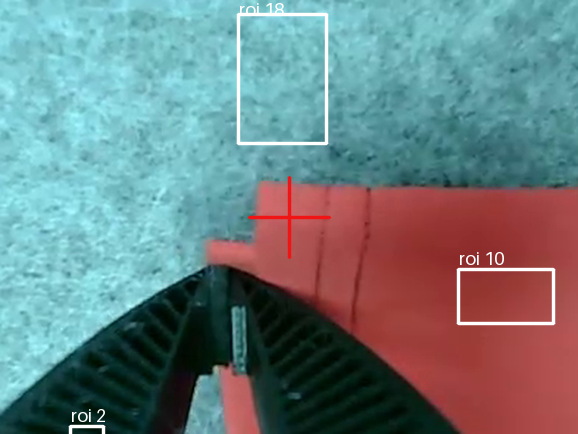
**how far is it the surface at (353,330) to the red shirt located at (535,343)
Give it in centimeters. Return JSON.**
{"estimate_cm": 3.3}

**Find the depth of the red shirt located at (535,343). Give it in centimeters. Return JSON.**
{"estimate_cm": 12.4}

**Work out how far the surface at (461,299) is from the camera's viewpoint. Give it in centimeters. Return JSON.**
{"estimate_cm": 12.0}

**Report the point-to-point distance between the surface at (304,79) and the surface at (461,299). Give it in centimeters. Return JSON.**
{"estimate_cm": 4.9}

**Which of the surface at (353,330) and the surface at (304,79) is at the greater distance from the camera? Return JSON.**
{"estimate": "surface at (353,330)"}

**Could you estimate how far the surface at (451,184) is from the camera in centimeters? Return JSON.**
{"estimate_cm": 11.3}

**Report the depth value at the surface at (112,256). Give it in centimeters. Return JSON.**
{"estimate_cm": 11.3}

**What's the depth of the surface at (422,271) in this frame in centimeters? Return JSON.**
{"estimate_cm": 11.8}

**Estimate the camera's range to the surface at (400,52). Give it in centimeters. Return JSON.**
{"estimate_cm": 10.1}

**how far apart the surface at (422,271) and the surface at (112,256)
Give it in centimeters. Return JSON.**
{"estimate_cm": 5.3}

